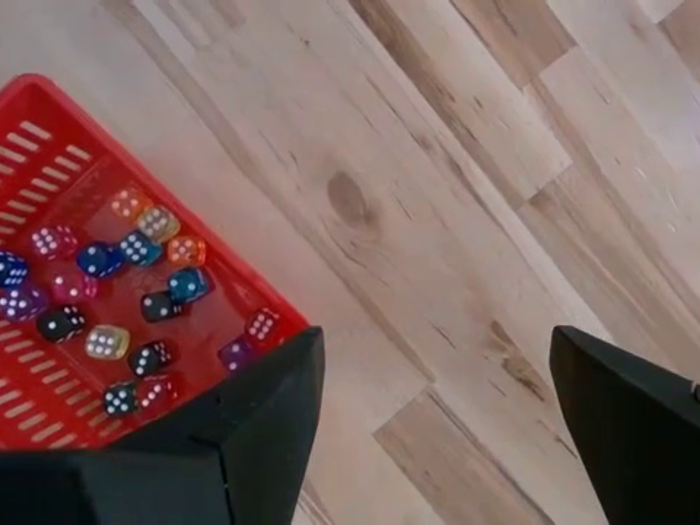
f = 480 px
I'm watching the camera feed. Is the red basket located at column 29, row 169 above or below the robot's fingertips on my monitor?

above

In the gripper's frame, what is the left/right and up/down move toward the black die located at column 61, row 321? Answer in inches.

left by 6.6 and down by 1.8

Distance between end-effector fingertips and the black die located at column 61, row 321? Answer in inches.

7.9

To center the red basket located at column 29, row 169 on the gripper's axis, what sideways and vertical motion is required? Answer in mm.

left by 174 and up by 21

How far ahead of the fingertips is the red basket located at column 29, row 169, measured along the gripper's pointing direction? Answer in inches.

4.4

